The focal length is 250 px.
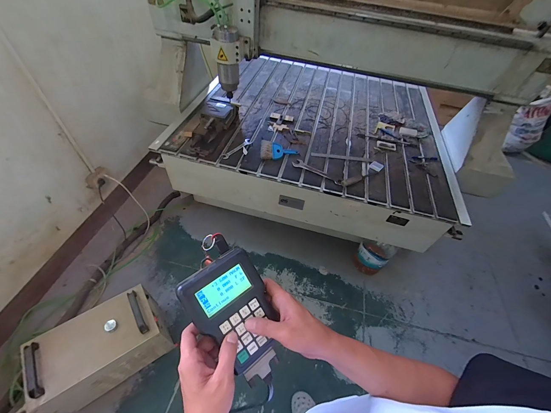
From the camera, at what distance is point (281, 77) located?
1.791 metres

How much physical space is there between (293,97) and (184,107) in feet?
2.261

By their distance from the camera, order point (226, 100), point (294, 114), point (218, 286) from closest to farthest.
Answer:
point (218, 286) < point (226, 100) < point (294, 114)

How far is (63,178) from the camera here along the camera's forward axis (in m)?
1.371

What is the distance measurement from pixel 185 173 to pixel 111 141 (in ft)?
2.608

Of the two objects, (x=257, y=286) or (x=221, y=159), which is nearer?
(x=257, y=286)

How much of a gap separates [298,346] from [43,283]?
1757 millimetres

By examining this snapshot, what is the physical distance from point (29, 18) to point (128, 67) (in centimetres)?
51.6

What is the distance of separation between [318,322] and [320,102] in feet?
5.065

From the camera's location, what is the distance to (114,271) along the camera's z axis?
60.31 inches

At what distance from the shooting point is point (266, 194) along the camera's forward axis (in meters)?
1.226

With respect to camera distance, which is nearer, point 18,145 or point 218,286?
point 218,286

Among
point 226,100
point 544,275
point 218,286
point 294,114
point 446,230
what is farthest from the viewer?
point 544,275

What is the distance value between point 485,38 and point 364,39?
1.445 feet

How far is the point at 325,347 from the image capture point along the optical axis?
0.342 m

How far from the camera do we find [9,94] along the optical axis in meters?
1.046

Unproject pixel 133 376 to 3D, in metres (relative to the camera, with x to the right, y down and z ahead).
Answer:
(-0.710, 0.851, 1.237)

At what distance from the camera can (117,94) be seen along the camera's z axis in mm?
1559

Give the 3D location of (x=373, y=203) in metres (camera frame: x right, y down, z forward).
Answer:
(0.431, -0.014, 1.090)

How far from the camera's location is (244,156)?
1.214m

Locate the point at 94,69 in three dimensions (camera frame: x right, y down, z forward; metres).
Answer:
(-0.991, -0.751, 1.357)

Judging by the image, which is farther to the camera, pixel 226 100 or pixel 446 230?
pixel 226 100

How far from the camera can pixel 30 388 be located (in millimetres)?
904
